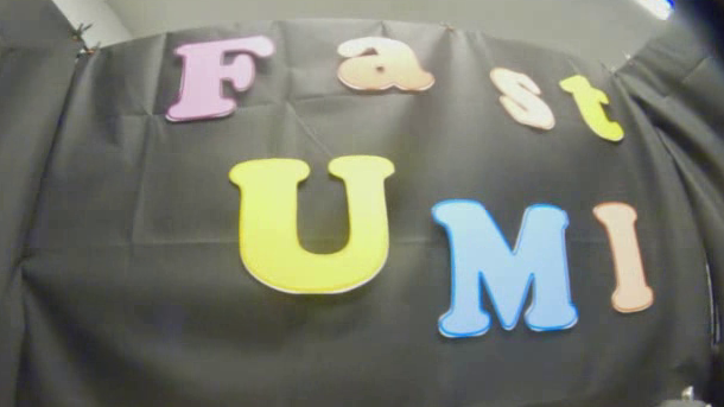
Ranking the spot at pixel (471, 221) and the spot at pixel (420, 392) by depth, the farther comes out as the spot at pixel (471, 221).
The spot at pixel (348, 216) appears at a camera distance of 83.2cm.
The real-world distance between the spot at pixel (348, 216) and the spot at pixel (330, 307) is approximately 22.6cm.
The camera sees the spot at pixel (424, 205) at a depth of 85.8cm.
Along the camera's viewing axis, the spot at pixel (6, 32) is 60.7cm out.
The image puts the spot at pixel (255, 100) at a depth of 97.5cm.
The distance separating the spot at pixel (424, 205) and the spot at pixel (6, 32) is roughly 120.0cm.
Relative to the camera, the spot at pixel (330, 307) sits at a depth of 73.7cm.
